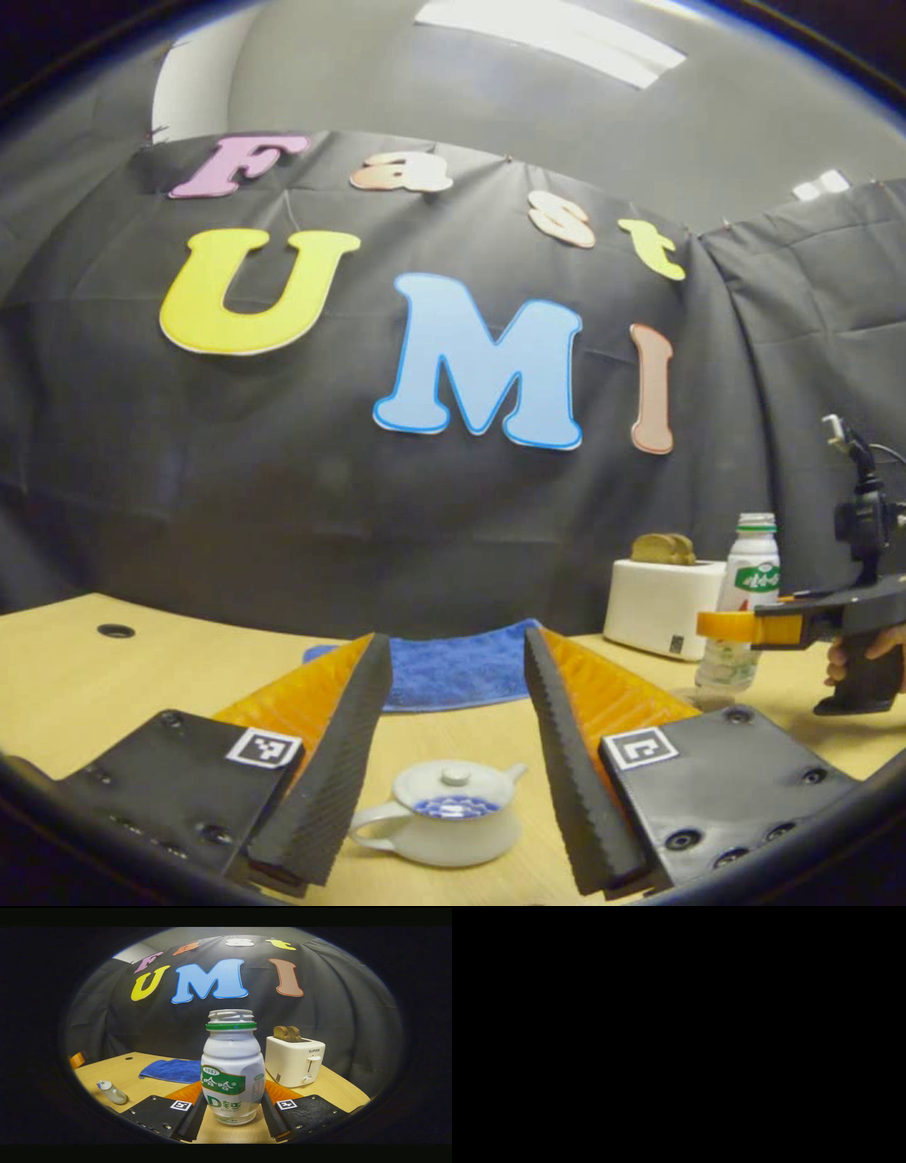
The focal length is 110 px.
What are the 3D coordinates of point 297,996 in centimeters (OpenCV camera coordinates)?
(33.8, -25.2, 36.3)

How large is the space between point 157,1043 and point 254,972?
0.64m

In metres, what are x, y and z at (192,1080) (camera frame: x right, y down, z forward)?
(-0.101, 0.123, 0.295)

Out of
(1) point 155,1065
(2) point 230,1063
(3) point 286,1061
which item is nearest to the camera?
(2) point 230,1063

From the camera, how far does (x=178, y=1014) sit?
441mm

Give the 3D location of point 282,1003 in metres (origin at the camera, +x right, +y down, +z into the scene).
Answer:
(0.250, -0.204, 0.385)

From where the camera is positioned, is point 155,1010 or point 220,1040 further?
point 155,1010

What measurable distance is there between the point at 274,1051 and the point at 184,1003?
428 mm

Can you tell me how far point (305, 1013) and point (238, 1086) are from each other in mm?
523

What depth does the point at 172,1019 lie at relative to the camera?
451 millimetres

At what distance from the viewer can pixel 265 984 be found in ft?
1.22

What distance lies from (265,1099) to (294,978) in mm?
593

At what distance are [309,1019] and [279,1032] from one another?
25.4 cm

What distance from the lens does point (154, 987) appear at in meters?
0.40

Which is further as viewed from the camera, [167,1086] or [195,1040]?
[195,1040]

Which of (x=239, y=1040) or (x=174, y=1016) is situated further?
(x=174, y=1016)

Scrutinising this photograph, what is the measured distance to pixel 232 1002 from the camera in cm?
40.8

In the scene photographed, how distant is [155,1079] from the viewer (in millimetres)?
285

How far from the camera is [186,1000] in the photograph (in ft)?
1.37

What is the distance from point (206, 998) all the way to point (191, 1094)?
0.42 metres

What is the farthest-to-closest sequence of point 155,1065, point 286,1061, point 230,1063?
point 155,1065 > point 286,1061 > point 230,1063

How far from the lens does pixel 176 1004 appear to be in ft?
1.40

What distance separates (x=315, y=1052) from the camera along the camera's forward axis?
0.20 m
